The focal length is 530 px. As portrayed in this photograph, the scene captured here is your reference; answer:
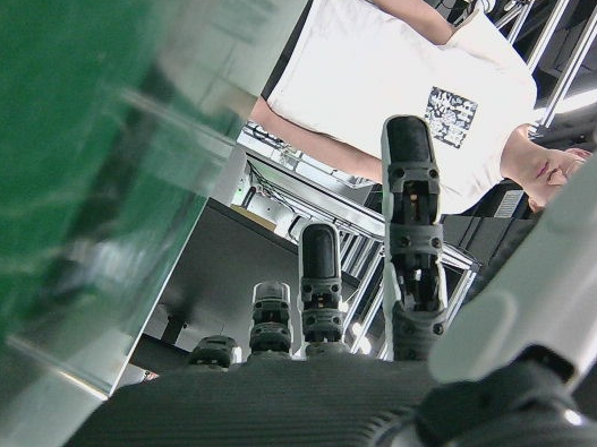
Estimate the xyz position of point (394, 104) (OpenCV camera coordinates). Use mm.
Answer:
(242, -300, 1331)

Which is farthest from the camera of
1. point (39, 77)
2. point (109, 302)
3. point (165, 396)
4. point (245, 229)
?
point (245, 229)

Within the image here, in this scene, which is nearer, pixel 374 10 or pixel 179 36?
pixel 179 36

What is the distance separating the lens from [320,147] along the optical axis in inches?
54.82

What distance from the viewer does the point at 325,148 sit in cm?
139.1

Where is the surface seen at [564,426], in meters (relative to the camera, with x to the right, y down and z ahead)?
(0.031, 0.024, 0.062)

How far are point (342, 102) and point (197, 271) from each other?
0.88 metres

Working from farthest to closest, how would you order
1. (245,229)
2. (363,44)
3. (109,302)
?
(363,44) → (245,229) → (109,302)

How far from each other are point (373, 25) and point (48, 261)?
4.349 ft

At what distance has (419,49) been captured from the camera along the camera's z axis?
132.3 cm

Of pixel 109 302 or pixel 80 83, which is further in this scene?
pixel 109 302

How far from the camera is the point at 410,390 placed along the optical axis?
0.08m

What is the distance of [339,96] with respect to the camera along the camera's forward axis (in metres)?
1.31

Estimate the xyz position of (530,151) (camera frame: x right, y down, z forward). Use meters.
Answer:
(0.590, -0.184, 1.351)

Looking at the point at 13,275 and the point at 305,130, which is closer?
the point at 13,275

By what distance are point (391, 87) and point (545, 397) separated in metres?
1.32

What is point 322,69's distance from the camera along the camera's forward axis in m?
1.29

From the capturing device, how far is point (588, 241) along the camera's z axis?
72mm

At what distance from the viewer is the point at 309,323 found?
0.23 meters

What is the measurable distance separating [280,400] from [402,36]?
1349 millimetres

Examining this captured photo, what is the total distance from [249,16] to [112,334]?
0.394ft

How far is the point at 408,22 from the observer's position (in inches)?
52.17
